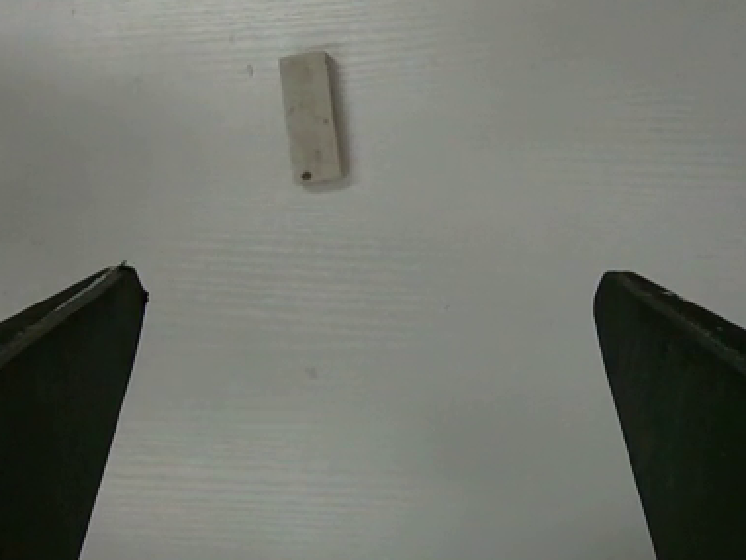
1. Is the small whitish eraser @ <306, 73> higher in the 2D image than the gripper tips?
yes
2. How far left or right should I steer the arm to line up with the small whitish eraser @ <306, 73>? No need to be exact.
1 inch to the left
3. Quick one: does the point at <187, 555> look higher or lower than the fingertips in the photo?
lower
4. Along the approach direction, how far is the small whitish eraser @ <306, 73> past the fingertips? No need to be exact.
~6 inches
